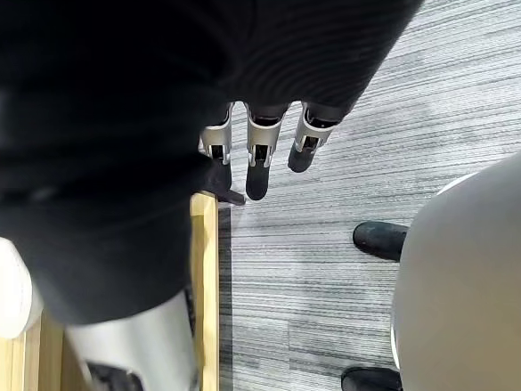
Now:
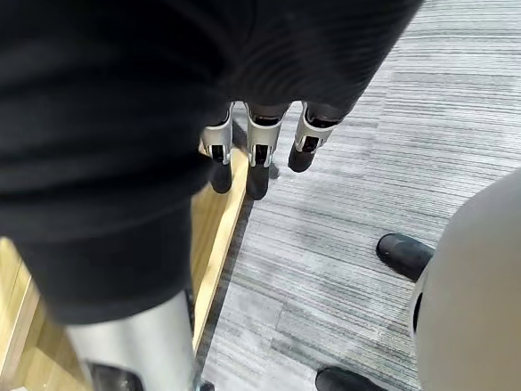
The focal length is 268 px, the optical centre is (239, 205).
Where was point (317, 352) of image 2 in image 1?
[334, 358]
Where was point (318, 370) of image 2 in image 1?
[341, 376]
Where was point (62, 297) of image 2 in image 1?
on the gripper
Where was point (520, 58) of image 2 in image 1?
[420, 32]
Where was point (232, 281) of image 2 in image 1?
[235, 314]
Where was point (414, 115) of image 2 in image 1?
hidden
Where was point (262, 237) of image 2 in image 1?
[249, 262]
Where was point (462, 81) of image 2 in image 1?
hidden
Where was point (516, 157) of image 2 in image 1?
[446, 119]
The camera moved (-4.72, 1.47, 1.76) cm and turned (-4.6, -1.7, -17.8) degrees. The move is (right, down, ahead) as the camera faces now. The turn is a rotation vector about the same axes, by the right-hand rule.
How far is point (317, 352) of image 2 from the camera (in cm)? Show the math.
Same point in image 1: (334, 358)
Lens distortion: small
Corrected for the turn = (334, 358) rotated by (4.6, 1.7, 17.8) degrees = (292, 354)
Parallax in x = 292 - 317 = -25 px
Pixels from centre = 292 - 239 = 53 px
Depth = (focal length · move right - pixels from centre · move ahead) / parallax = (268 · (-4.72) - 53 · 1.76) / (-25) = (-1264.96 - 93.28) / (-25) = -1358.24 / (-25) = 54.3 cm
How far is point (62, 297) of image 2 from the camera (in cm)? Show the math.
Same point in image 1: it moves with the camera, so can't triangulate
Estimated depth ≈ 5.4 cm
